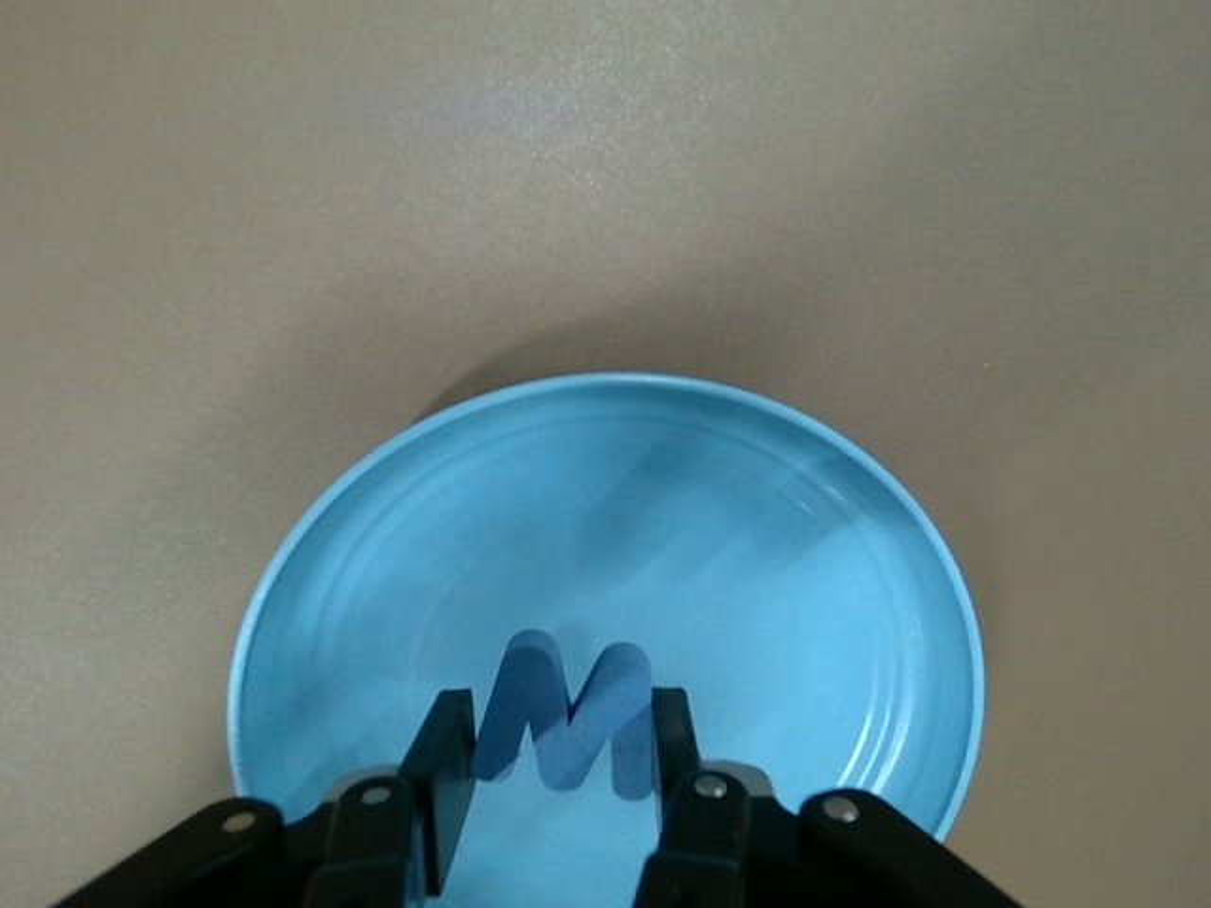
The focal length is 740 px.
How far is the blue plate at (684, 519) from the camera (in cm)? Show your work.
Physical span ≈ 17.8 cm
Edge pixels: (257, 590), (972, 610)
Apparent span = √((972 − 257)² + (610 − 590)²) = 715 px
Depth = focal length × physical span ÷ apparent span = 740 × 17.8 ÷ 715 = 18.4 cm
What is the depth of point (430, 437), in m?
0.171
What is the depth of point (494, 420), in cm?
17.8
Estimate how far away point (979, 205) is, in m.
0.187
